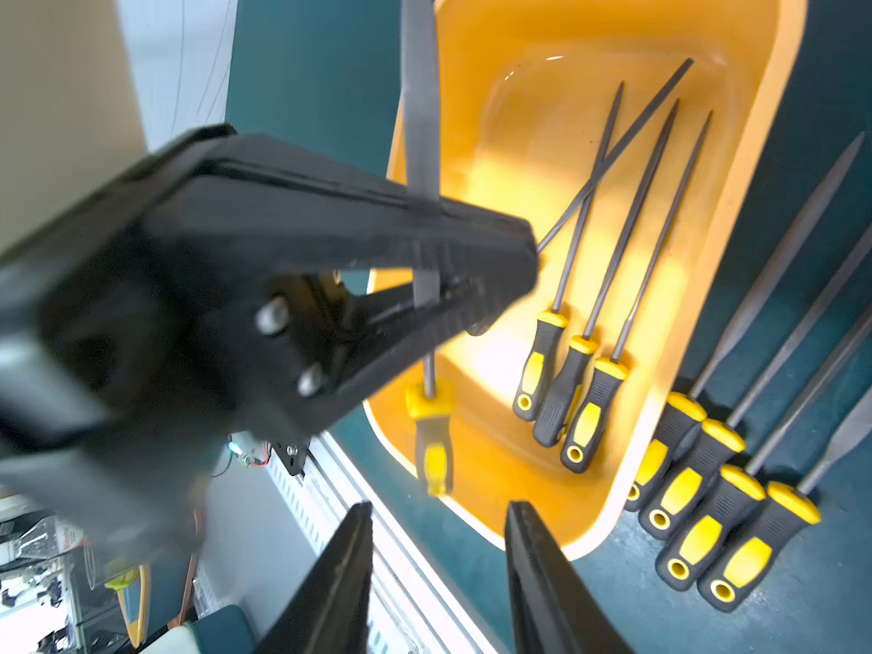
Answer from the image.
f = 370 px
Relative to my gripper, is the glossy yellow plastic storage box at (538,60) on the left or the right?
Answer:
Right
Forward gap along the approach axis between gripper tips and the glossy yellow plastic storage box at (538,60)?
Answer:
0.201 m
